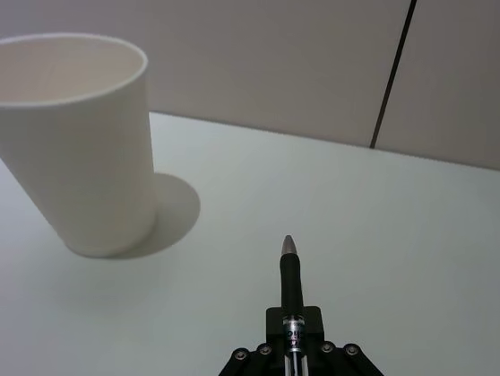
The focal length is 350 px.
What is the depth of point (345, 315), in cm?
21.6
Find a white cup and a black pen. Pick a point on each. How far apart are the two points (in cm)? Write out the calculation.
White cup: at (76, 143), depth ≈ 16.8 cm
Black pen: at (291, 291), depth ≈ 16.2 cm
Gap in the image plane ≈ 12.4 cm
Depth gap = 16.8 − 16.2 = 0.6 cm
Distance = √(gap in the image plane² + depth gap²) = √(12.4² + 0.6²) = 12.4 cm
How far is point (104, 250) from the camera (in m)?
0.236
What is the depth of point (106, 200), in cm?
20.3
